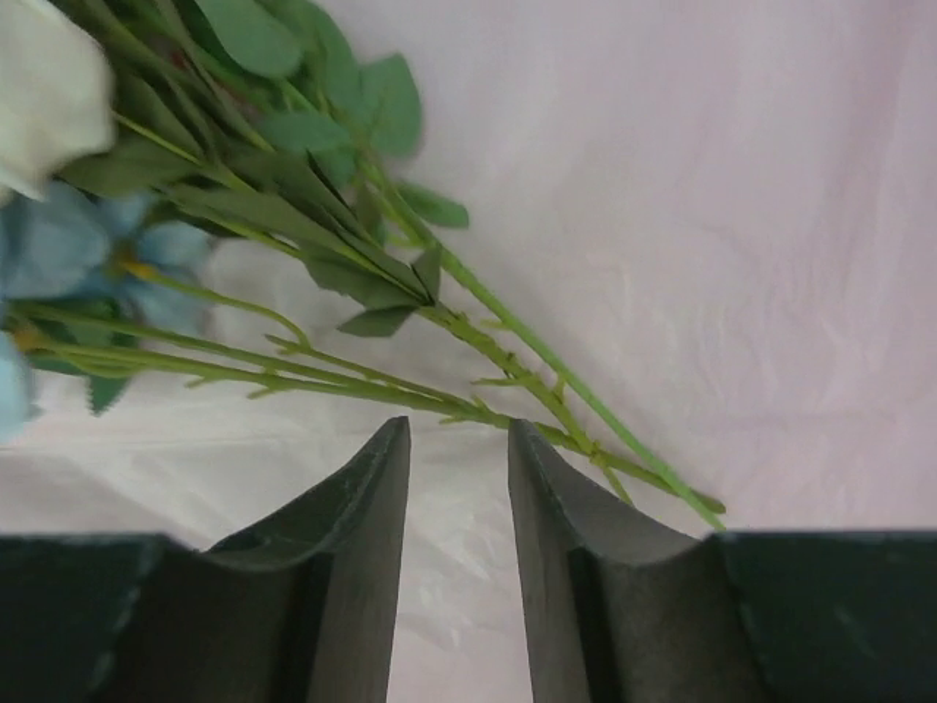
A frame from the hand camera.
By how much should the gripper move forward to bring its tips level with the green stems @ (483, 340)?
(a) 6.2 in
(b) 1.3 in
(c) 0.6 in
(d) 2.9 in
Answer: d
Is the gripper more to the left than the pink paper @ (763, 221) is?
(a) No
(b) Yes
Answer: b
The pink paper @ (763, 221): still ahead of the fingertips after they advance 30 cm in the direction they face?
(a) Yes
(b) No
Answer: b
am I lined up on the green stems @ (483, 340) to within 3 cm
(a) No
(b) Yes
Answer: a
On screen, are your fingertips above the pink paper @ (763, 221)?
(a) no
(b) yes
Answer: a
